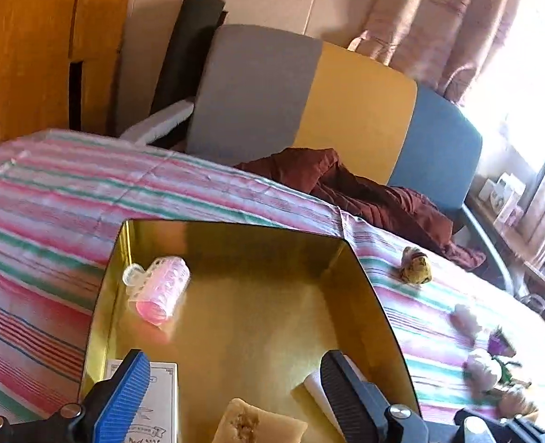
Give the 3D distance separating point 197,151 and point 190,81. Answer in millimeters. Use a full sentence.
The Euclidean distance from point 197,151 to point 190,81 measures 293 mm.

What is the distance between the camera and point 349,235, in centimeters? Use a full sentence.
The estimated depth of point 349,235 from the camera is 50.7 cm.

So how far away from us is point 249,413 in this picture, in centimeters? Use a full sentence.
From where the picture was taken, point 249,413 is about 16.8 cm away.

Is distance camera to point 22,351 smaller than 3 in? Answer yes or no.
no

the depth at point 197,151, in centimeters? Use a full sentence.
The estimated depth of point 197,151 from the camera is 104.1 cm.

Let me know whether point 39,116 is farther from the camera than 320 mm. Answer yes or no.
yes

